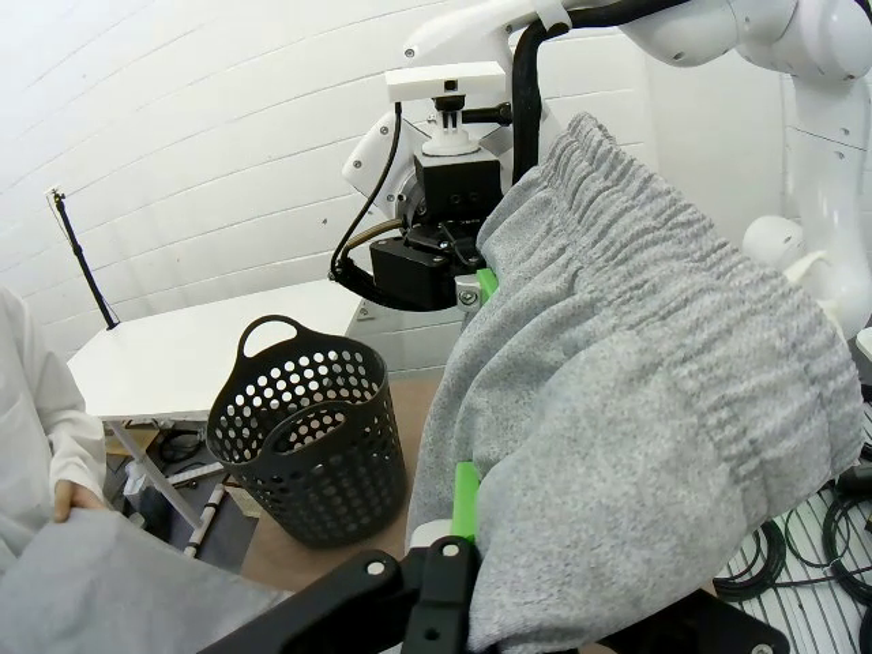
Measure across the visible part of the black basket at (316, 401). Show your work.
Actual size ≈ 25.5 cm
Edges: (279, 523), (355, 340)
Apparent size = sqrt((355 - 279)^2 + (523 - 340)^2) = 198 px
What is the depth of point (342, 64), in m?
1.465
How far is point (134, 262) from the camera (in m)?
1.824
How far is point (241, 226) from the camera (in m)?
1.729
